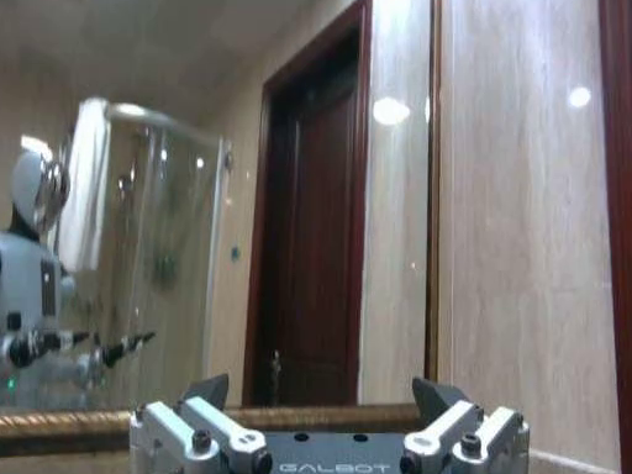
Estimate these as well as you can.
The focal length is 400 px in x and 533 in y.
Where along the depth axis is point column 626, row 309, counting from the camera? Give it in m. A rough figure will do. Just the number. 0.8
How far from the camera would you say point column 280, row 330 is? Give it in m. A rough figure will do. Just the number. 1.7
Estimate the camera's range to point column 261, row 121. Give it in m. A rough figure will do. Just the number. 1.9
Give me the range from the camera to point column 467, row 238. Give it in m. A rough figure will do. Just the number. 1.1
